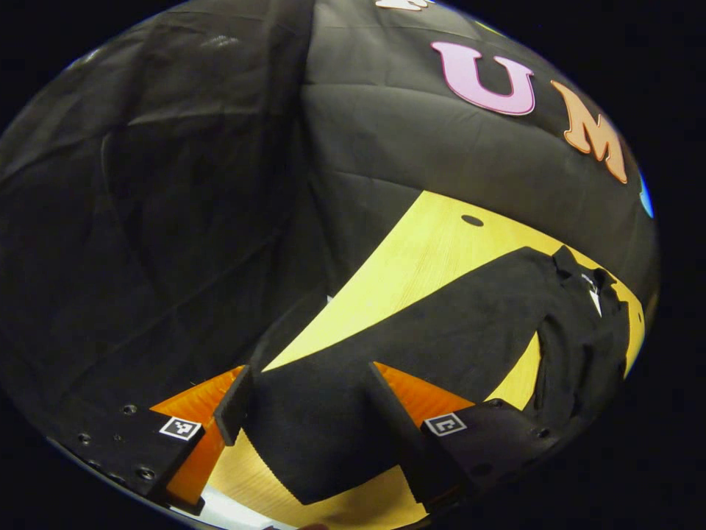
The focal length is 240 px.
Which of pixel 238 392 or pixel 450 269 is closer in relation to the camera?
pixel 238 392

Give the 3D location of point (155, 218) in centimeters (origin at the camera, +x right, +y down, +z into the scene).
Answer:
(-28.6, -8.1, 24.6)

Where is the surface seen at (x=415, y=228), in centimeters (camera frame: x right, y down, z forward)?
(11.0, -7.0, 38.8)

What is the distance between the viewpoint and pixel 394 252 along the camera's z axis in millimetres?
319

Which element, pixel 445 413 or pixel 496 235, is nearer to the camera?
pixel 445 413

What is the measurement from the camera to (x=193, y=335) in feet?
1.313

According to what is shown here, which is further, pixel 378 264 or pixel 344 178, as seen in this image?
pixel 344 178

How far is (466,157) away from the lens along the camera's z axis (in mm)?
514

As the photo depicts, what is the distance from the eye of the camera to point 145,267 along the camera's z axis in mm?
254

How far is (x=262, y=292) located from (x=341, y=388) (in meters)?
0.537

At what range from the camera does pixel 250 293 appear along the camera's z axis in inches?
22.21

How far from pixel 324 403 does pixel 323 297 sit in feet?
2.741

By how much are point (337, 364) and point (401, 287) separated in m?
0.127

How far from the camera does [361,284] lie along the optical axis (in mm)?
255

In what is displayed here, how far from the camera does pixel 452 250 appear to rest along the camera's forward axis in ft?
1.108

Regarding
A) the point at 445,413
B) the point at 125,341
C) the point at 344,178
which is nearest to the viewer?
the point at 445,413

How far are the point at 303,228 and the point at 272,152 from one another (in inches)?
13.30

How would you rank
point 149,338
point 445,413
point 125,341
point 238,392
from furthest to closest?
point 149,338 > point 125,341 > point 238,392 > point 445,413

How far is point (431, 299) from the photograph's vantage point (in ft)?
0.775

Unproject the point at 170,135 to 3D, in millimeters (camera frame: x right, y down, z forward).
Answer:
(-252, -223, 211)

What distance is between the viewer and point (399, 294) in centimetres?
24.6

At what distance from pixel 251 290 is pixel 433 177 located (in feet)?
1.996

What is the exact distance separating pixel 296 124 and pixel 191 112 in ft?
1.425
